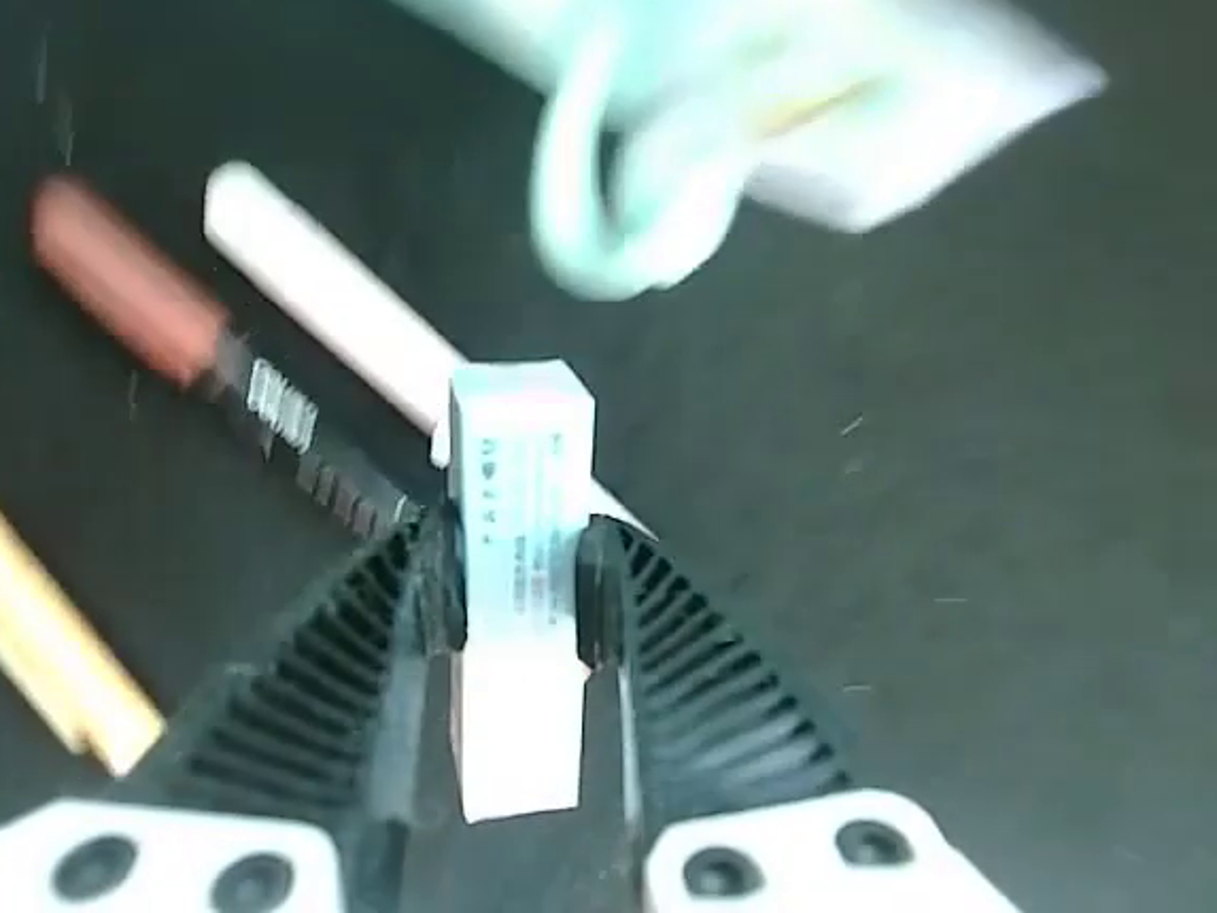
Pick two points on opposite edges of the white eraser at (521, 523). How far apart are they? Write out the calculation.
True size ≈ 6.6 cm
Opposite edges: (521, 364), (521, 814)
Size in pixels = 814 - 364 = 450 px
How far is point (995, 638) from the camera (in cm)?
23.4
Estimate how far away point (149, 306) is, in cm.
19.1
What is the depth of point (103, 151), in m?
0.194
